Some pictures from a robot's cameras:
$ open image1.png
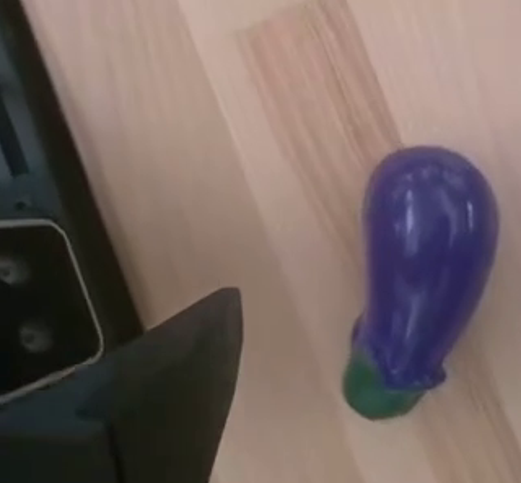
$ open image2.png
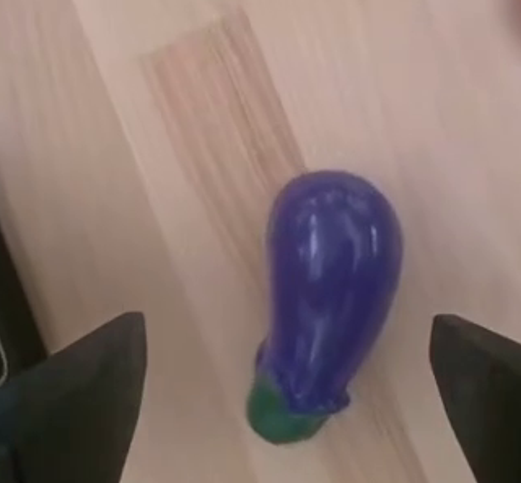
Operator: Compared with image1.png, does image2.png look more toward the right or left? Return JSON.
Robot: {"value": "right"}
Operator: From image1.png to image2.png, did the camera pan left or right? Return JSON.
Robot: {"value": "right"}
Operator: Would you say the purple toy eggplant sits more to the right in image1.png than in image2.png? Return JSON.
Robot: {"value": "yes"}
